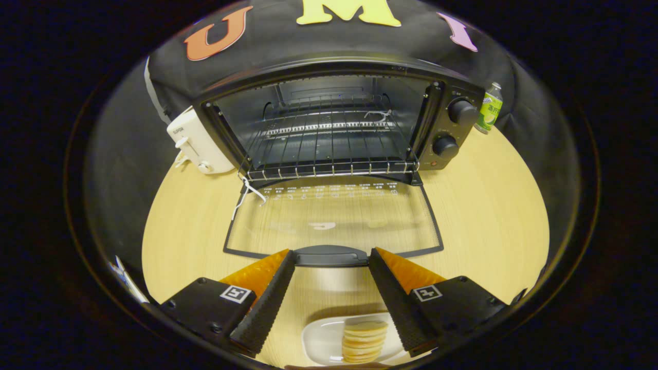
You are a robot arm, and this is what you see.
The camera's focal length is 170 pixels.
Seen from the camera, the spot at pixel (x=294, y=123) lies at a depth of 0.262 meters.
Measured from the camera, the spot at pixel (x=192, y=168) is 0.311 meters away.
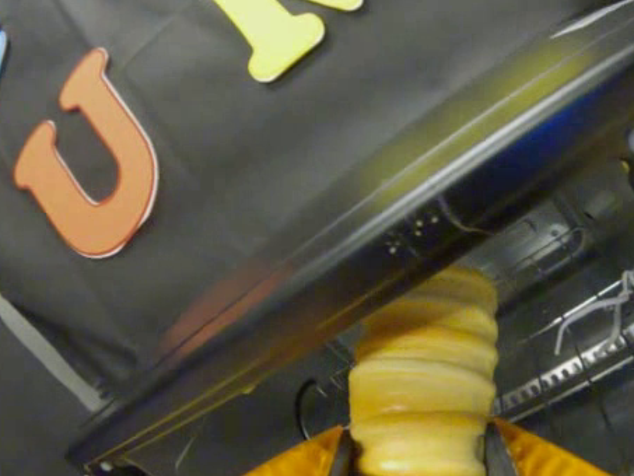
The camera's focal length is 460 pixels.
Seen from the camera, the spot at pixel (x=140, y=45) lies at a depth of 0.589 meters.
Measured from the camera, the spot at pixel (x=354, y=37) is 0.485 meters away.
